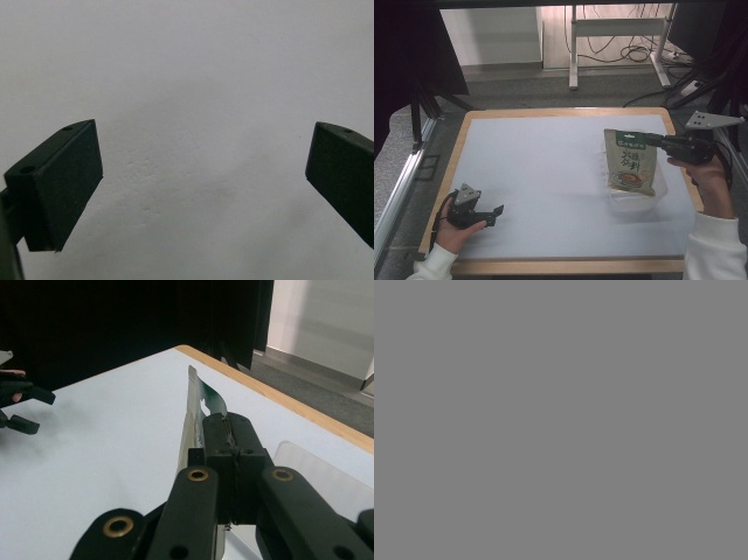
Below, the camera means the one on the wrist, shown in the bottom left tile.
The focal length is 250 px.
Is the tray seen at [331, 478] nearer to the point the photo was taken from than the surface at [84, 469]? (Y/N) Y
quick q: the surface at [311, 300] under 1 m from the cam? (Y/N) N
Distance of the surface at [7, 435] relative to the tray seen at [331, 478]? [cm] I'd say 53.2 cm.
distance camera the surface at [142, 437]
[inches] 17.8 in, roughly.
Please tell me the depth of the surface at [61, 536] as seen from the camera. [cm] Depth: 32.8 cm.
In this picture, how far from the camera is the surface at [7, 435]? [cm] I'd say 48.4 cm.
